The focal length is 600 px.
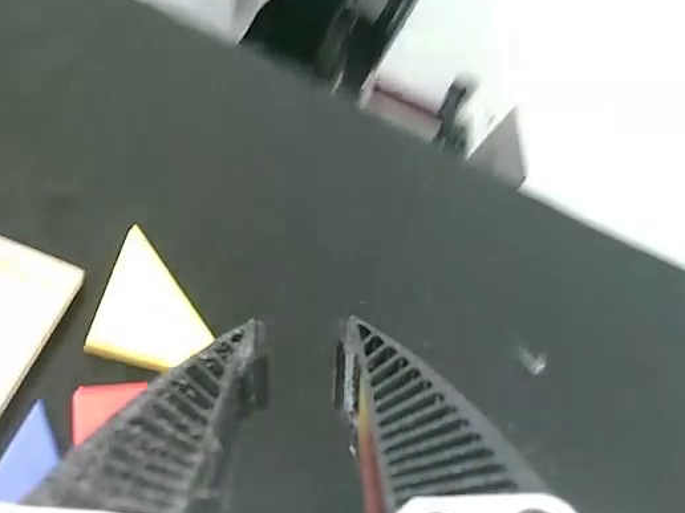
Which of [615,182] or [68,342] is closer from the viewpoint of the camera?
[68,342]

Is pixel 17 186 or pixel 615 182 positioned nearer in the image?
pixel 17 186

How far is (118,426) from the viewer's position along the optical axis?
9.1 centimetres

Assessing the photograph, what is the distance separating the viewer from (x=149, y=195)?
31.5cm

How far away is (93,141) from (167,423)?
10.54 inches

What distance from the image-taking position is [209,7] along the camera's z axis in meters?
0.683

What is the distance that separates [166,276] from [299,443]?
0.331ft

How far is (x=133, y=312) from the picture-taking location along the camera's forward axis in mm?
273

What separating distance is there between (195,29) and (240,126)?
0.095m

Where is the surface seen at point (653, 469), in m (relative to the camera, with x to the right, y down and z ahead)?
(0.176, 0.121, 0.358)

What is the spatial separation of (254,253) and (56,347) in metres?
0.110

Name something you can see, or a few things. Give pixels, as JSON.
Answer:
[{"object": "red triangle", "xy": [105, 406]}]

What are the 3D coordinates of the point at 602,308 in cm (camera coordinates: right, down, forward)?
(17.6, 3.5, 42.4)

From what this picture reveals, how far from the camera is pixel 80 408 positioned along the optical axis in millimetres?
239

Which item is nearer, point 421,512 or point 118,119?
point 421,512

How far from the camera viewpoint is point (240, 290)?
0.305 metres

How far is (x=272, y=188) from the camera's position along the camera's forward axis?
35.7cm

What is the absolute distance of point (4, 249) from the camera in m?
0.261
